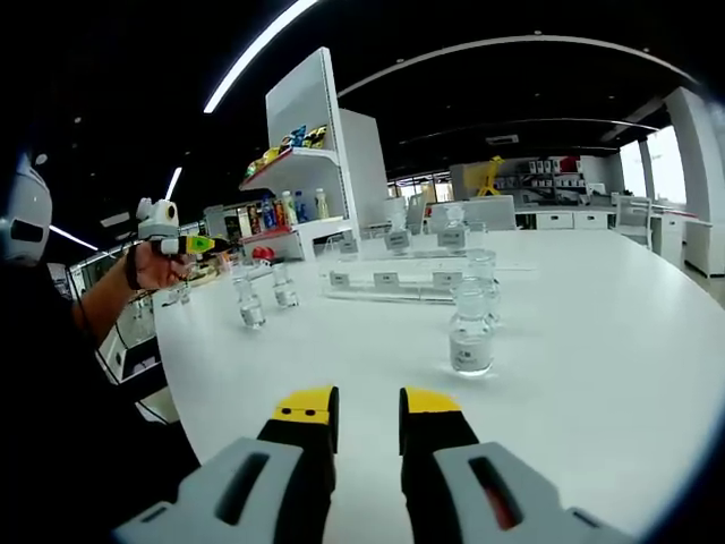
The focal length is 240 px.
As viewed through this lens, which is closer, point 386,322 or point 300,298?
point 386,322

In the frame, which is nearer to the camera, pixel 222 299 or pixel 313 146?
pixel 222 299

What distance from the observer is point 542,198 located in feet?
13.742

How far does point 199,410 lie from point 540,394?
0.344 meters

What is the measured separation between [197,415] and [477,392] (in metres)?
0.289

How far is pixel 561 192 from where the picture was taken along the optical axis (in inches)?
149.44

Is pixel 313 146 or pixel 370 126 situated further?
pixel 370 126

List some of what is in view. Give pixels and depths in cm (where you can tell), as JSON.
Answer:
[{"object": "rack", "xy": [391, 280], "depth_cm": 42.3}, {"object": "broad white table", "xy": [589, 340]}]

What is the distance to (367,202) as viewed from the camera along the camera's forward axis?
3259 mm

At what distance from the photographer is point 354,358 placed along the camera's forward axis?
27.0 centimetres

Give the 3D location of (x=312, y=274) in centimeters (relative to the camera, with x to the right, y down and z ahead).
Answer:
(-19.5, 0.6, 76.3)

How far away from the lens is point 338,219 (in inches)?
47.79

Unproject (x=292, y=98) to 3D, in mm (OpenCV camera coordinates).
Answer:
(-537, -1190, 1236)

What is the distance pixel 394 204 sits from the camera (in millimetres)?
2791

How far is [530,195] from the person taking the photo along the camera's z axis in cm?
434.4

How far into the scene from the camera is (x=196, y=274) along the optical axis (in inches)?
39.71

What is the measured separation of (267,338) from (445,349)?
10.70 inches

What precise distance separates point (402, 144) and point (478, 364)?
232.85 inches
